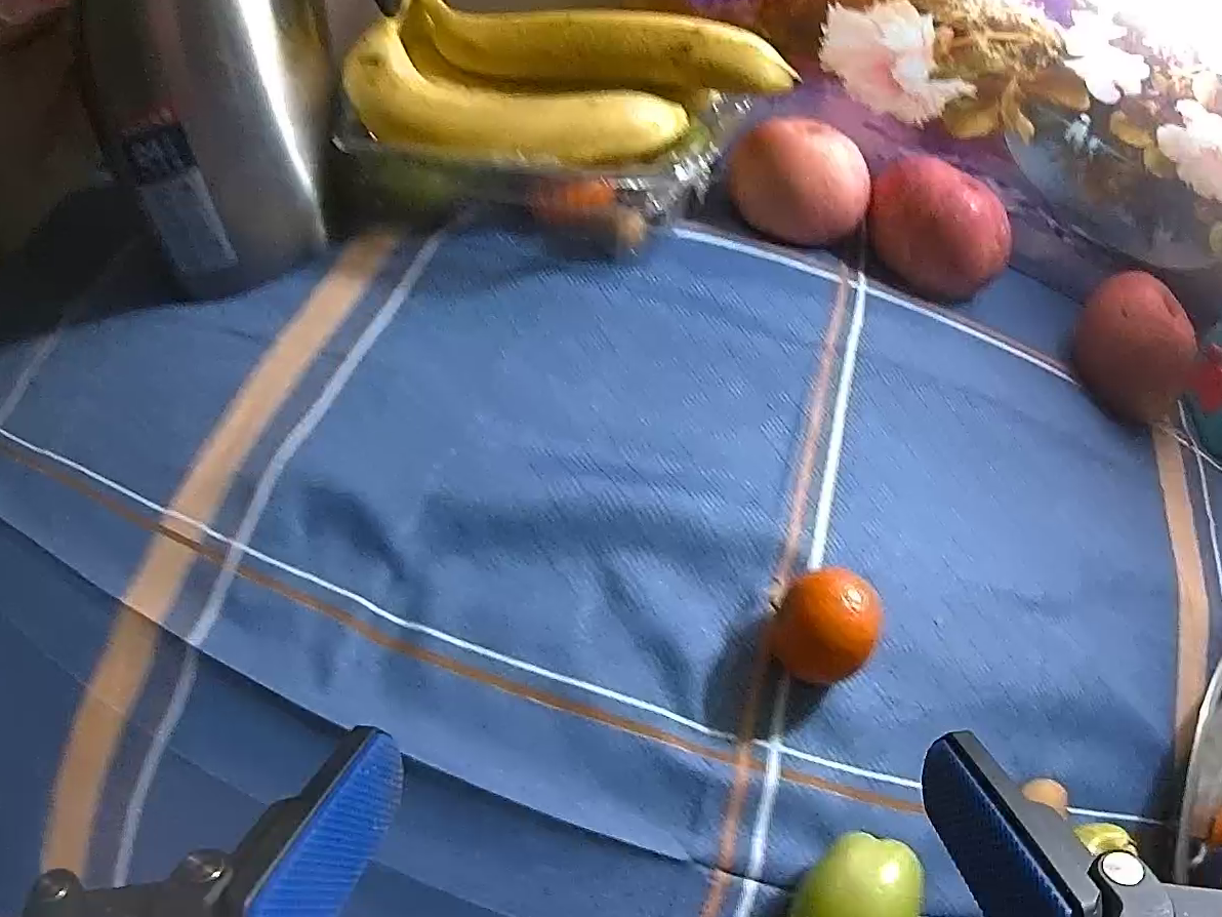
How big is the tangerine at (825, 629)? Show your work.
True span ≈ 3.6 cm
Endpoints: (805, 681), (849, 572)
Apparent span = √((849 - 805)² + (681 - 572)²) = 118 px
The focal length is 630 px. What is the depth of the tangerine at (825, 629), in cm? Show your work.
Distance from the camera = focal length × true span / apparent span = 630 × 3.6 / 118 = 19.2 cm
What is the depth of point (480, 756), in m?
0.178
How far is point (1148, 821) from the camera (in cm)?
18.4
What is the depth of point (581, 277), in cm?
26.4
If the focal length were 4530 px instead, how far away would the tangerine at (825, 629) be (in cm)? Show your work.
Distance from the camera = focal length × true span / apparent span = 4530 × 3.6 / 118 = 138.2 cm
